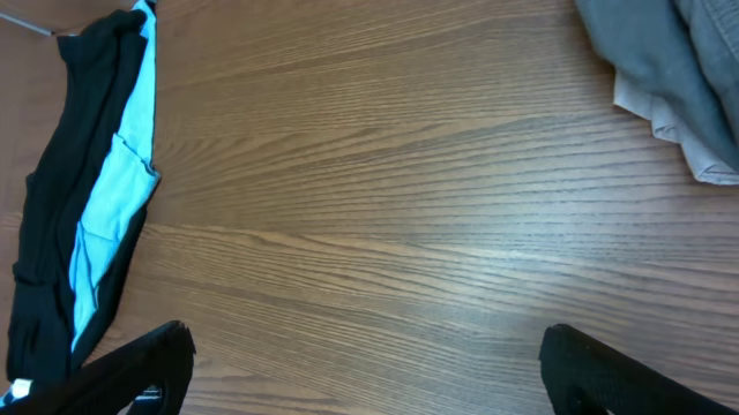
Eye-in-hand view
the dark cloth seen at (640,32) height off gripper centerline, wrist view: up 0.074 metres
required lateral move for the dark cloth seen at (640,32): right
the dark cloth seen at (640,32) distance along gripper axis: 0.195 metres
